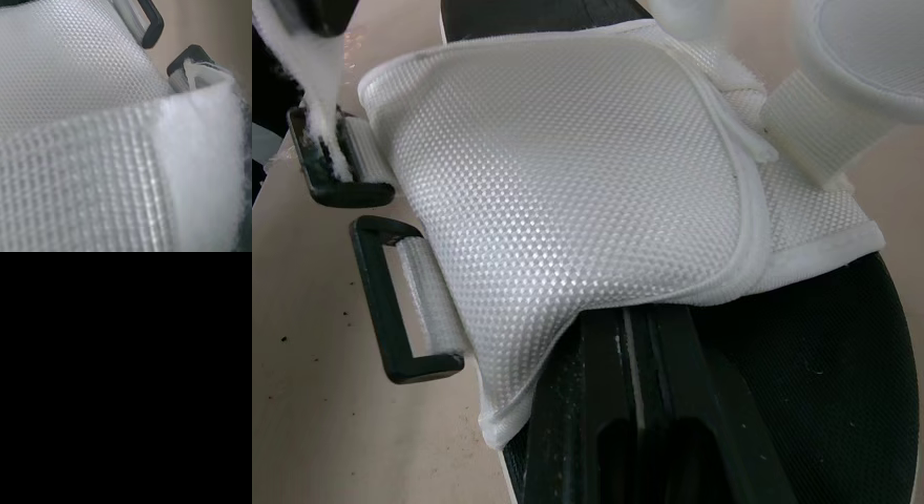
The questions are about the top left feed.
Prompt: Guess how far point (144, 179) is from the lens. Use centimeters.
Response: Approx. 6.9 cm

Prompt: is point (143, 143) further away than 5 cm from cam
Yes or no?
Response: Yes

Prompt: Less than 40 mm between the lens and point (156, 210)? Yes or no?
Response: No

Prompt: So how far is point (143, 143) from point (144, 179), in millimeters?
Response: Approx. 7 mm

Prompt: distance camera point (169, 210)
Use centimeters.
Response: Approx. 6.9 cm

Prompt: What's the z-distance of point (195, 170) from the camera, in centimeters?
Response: Approx. 7.0 cm

